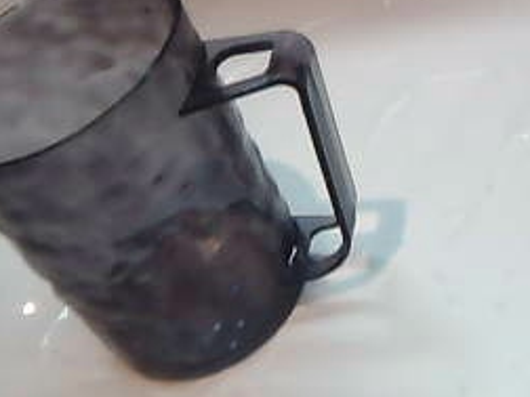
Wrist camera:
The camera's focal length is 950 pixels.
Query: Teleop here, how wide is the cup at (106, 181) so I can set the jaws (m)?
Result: about 0.114 m
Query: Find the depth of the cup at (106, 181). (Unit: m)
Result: about 0.235 m
